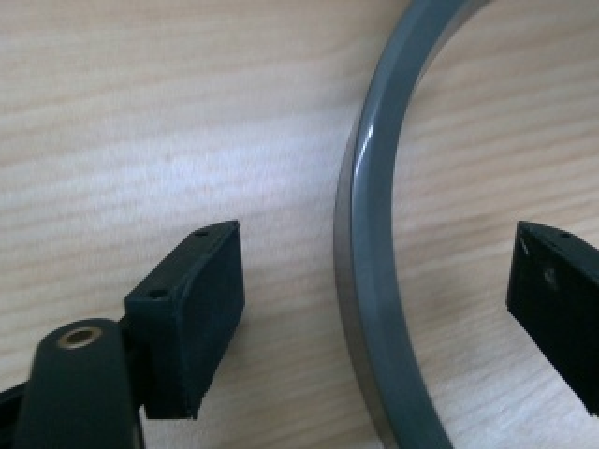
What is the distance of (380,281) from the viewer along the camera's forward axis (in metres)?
0.083

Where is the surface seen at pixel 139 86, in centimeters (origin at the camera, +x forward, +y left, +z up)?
(12.8, 4.8, 4.2)

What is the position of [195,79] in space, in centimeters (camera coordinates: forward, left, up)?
(12.9, 3.2, 4.5)

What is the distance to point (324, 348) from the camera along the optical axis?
10.9 centimetres

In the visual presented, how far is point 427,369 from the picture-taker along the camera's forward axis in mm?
108

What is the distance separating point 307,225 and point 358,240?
1.40 inches

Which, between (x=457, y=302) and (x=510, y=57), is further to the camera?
(x=510, y=57)

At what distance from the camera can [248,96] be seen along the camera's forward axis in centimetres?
12.8

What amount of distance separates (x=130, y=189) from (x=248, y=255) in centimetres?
3.9

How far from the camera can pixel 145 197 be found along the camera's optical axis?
0.392ft

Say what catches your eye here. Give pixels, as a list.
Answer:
- grey ring [365, 272]

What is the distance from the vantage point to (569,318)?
0.070 meters

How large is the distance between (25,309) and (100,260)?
0.021 meters

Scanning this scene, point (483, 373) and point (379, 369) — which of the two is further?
point (483, 373)

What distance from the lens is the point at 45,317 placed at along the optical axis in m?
0.111

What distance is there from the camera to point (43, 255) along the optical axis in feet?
0.378
